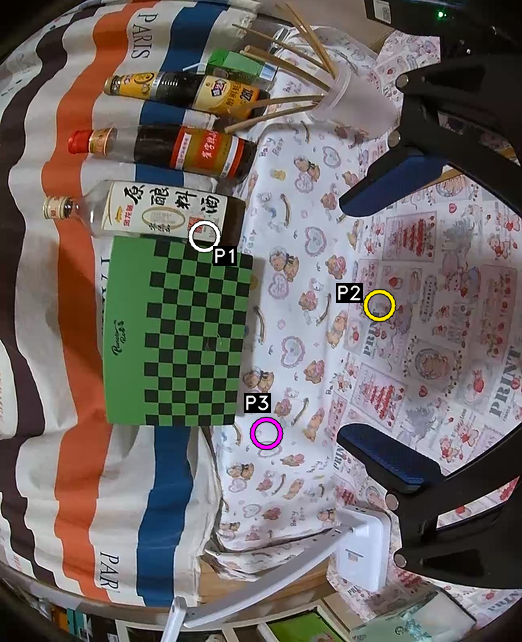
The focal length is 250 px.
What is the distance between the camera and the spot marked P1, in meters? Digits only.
0.258
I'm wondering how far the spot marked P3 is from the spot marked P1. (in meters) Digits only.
0.241
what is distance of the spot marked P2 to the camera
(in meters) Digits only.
0.259
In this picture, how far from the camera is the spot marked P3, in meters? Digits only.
0.277
